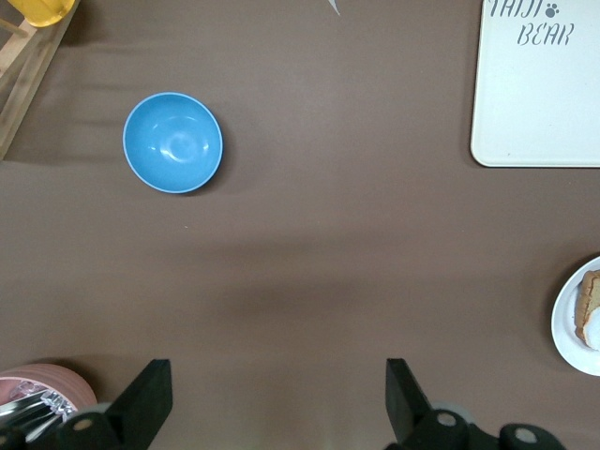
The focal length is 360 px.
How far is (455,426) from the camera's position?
0.100 m

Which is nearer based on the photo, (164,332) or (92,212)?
(92,212)

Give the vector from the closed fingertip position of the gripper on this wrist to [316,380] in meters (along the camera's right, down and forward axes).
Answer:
(0.034, 0.200, 0.465)

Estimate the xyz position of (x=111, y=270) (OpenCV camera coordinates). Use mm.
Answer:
(-308, 66, 579)

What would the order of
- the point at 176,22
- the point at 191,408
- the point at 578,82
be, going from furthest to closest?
the point at 191,408 → the point at 578,82 → the point at 176,22

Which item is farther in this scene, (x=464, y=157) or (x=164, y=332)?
(x=164, y=332)

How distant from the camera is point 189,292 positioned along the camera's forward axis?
1.938 ft

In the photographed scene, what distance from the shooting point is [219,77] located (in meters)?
0.528

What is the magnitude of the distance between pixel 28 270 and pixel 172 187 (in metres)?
0.283

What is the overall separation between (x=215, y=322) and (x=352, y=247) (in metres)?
0.258

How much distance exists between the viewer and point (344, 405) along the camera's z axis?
0.641 meters

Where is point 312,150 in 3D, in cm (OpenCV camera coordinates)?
(1.5, -11.9, 55.3)

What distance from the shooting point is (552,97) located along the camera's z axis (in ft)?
1.800

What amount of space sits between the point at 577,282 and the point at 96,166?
78.6 centimetres

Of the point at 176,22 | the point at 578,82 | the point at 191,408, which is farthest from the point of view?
the point at 191,408

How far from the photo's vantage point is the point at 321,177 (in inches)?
22.09

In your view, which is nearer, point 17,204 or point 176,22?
point 176,22

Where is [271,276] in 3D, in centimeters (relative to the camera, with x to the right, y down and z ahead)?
(-5.1, 7.6, 59.0)

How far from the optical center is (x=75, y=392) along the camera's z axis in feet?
1.792

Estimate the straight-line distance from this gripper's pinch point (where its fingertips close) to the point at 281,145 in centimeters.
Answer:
43.0

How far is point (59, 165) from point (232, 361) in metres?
0.412

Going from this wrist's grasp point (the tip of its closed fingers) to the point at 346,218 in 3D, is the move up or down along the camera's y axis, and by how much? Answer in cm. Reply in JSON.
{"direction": "up", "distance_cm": 7.8}

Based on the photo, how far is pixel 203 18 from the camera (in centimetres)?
51.2

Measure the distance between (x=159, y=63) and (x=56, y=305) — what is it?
0.418 metres

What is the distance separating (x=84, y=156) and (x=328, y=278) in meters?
0.420

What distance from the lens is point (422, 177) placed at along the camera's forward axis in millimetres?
566

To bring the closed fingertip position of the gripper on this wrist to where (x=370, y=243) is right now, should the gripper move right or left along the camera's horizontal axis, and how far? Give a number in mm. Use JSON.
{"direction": "right", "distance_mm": 119}
